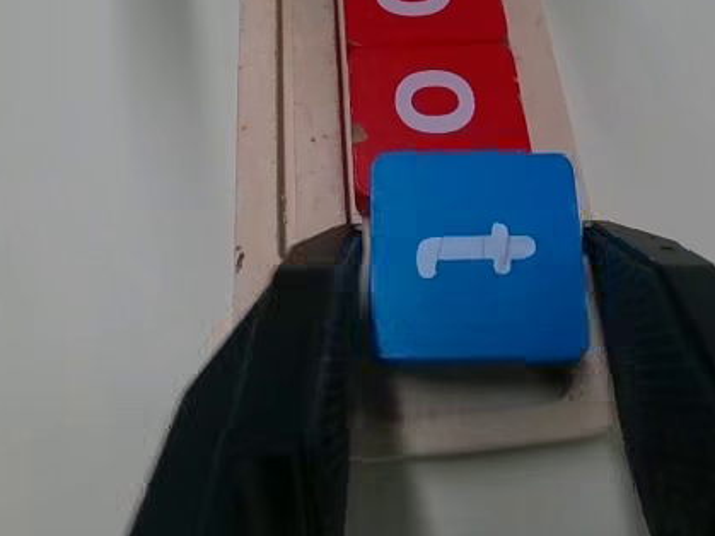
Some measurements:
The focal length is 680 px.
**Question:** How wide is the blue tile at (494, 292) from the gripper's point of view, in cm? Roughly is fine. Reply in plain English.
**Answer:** The physical width of the blue tile at (494, 292) comes out to 3 cm.

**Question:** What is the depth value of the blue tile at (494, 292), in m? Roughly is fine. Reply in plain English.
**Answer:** The camera sees the blue tile at (494, 292) at a depth of 0.10 m.

